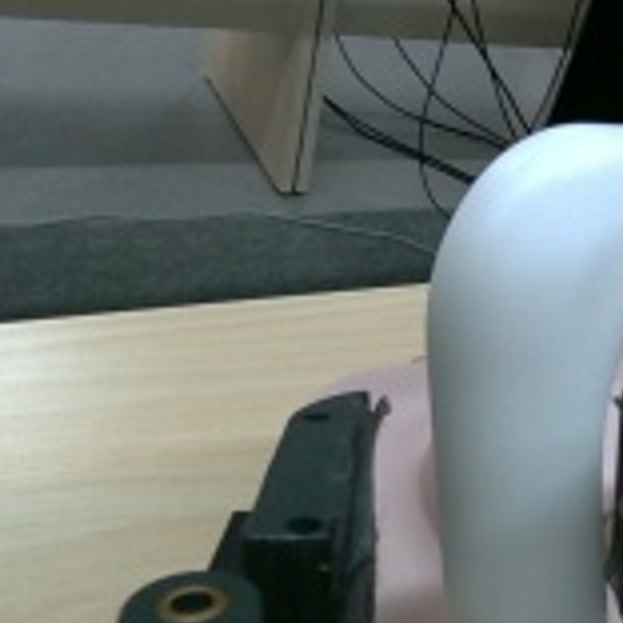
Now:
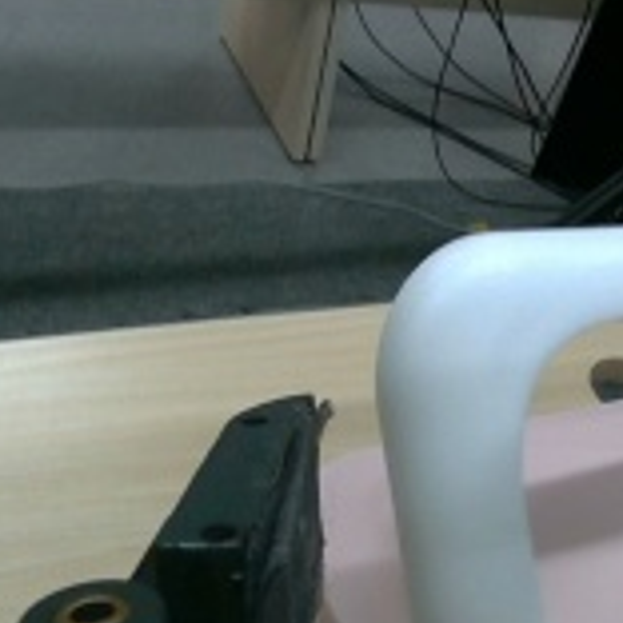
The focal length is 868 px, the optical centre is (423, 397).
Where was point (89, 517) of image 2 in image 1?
[65, 501]
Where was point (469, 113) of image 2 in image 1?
[455, 145]
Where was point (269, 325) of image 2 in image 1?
[257, 310]
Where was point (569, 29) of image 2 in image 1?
[550, 57]
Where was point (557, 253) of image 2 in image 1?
moved
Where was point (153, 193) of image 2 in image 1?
[140, 228]
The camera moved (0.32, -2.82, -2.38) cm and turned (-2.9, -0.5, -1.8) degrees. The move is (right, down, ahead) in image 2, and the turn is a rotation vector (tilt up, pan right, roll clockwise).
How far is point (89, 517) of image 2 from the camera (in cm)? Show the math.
Match in image 1: (65, 501)
Lens distortion: small
Corrected for the turn = (65, 501) rotated by (2.9, 0.5, 1.8) degrees = (73, 445)
Disparity in y = 445 − 517 = -72 px
Pixels from centre = 445 − 397 = 48 px
Depth = (focal length × move down − pixels from centre × move ahead) / disparity = (868 × (-2.82) − 48 × (-2.38)) / (-72) = (-2447.76 − (-114.24)) / (-72) = -2333.52 / (-72) = 32.4 cm
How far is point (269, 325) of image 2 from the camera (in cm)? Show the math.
Match in image 1: (257, 310)
Lens distortion: small
Corrected for the turn = (257, 310) rotated by (2.9, 0.5, 1.8) degrees = (267, 260)
Disparity in y = 260 − 325 = -65 px
Pixels from centre = 260 − 397 = -137 px
Depth = (focal length × move down − pixels from centre × move ahead) / disparity = (868 × (-2.82) − (-137) × (-2.38)) / (-65) = (-2447.76 − 326.06) / (-65) = -2773.82 / (-65) = 42.7 cm
